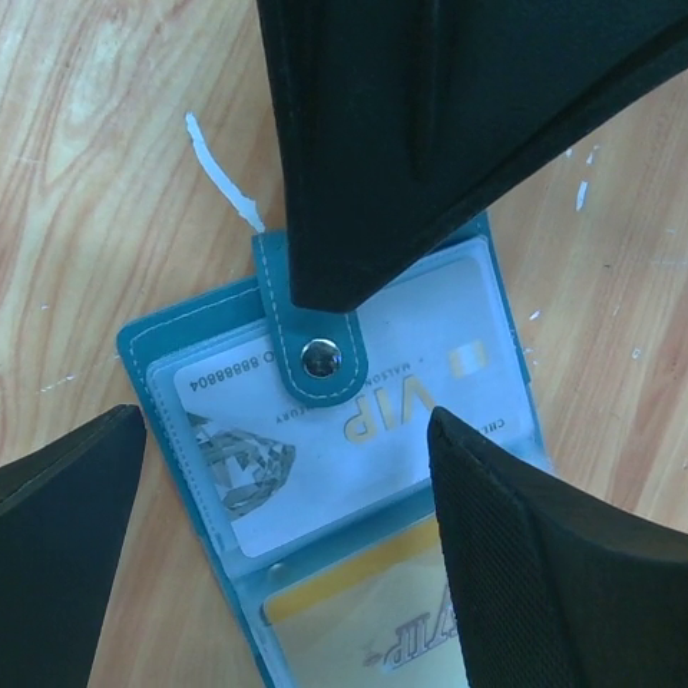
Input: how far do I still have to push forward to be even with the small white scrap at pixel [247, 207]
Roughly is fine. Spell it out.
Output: forty-seven millimetres
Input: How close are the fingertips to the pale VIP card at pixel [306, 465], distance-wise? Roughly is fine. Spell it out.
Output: eighteen millimetres
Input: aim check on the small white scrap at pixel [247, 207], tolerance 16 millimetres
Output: no
